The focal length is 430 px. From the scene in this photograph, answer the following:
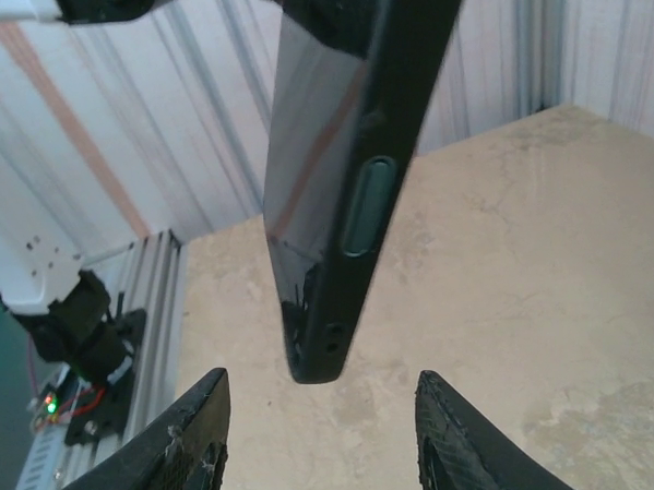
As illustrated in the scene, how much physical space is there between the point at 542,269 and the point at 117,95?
2.131 feet

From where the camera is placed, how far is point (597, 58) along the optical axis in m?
0.650

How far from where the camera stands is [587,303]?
1.412 feet

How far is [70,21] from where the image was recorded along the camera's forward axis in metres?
0.231

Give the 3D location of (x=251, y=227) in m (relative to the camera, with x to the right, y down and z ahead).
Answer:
(-0.128, -0.030, 0.729)

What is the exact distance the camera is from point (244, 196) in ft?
2.630

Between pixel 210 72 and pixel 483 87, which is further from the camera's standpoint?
pixel 483 87

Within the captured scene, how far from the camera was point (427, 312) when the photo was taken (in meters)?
0.479

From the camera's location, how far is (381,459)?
1.207 feet

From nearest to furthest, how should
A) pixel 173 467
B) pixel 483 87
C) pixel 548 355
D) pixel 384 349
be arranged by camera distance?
pixel 173 467
pixel 548 355
pixel 384 349
pixel 483 87

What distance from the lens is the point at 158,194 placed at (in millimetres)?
768

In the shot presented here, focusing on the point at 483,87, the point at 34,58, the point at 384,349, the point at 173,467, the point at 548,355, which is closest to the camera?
the point at 173,467

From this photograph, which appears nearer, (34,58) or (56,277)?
(56,277)

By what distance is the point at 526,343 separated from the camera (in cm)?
41.5

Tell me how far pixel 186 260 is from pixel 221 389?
0.670 meters

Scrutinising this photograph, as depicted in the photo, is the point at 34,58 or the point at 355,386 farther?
the point at 34,58

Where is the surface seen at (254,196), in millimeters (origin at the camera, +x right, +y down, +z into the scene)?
(-135, -90, 806)

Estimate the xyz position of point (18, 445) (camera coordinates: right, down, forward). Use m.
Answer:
(-0.365, 0.237, 0.498)

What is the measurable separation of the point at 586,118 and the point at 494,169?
190 millimetres

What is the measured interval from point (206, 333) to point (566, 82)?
71.0 centimetres

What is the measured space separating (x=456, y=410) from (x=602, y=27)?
744mm

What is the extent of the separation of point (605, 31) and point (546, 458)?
0.598 meters

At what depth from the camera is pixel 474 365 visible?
41.3cm
